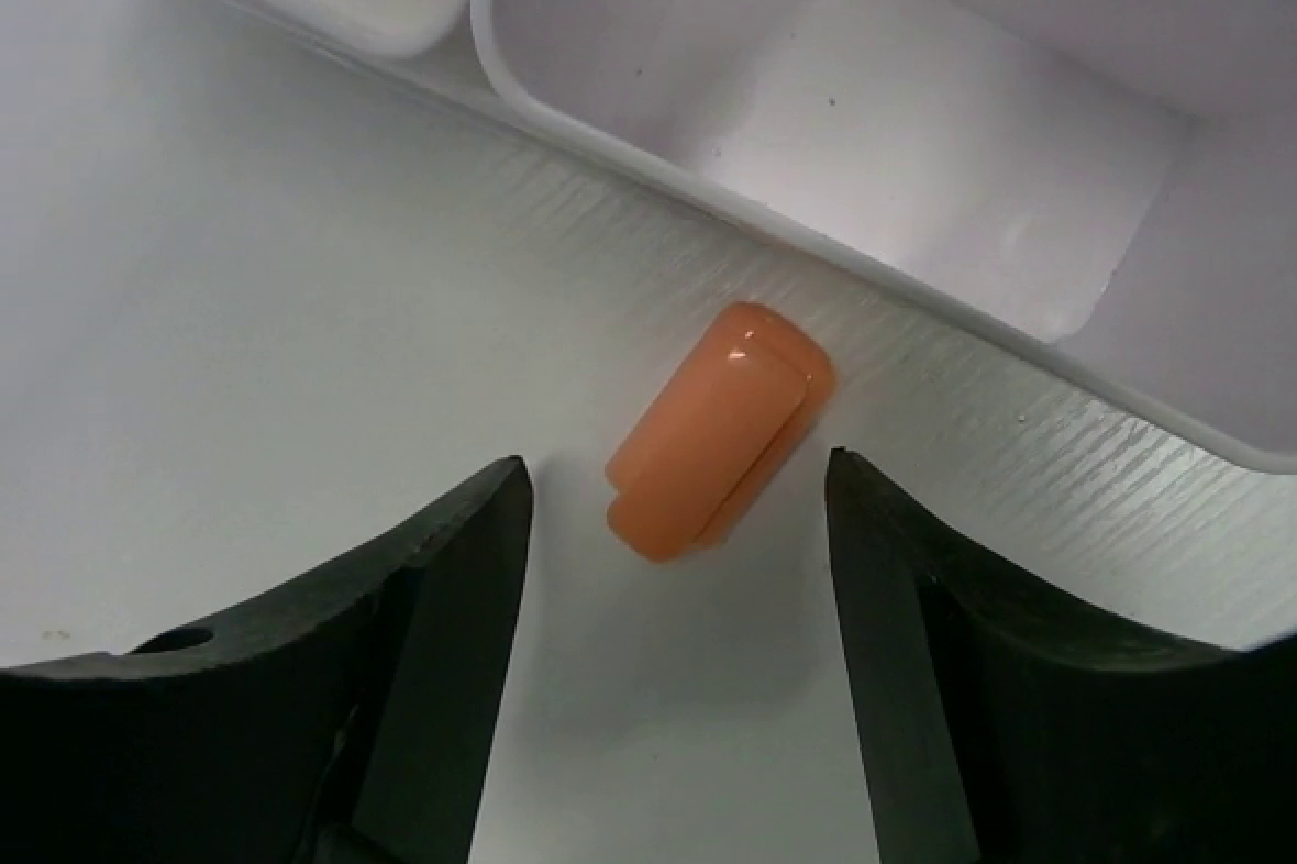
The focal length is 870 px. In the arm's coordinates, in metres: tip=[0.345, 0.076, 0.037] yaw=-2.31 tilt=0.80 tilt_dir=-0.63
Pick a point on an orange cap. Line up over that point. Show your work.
Orange cap: at (755, 383)
Spot straight below the gripper: (677, 479)
Error right in the picture ≈ 0.014 m
Error up in the picture ≈ 0.017 m
Picture right, in the arm's axes = (cos(yaw), sin(yaw)) = (cos(-2.31), sin(-2.31)) = (-0.674, -0.739)
Picture up, in the arm's axes = (-sin(yaw), cos(yaw)) = (0.739, -0.674)
Move = error right · picture right + error up · picture up = 0.014 · (-0.674, -0.739) + 0.017 · (0.739, -0.674) = (0.003, -0.022) m
New position = tip + move = (0.345, 0.076) + (0.003, -0.022) = (0.348, 0.054) m
Length of the move = √(0.003² + (-0.022)²) = 0.022 m
Lined up to begin with (within 0.02 m)? 0.022 ≥ 0.02, so no
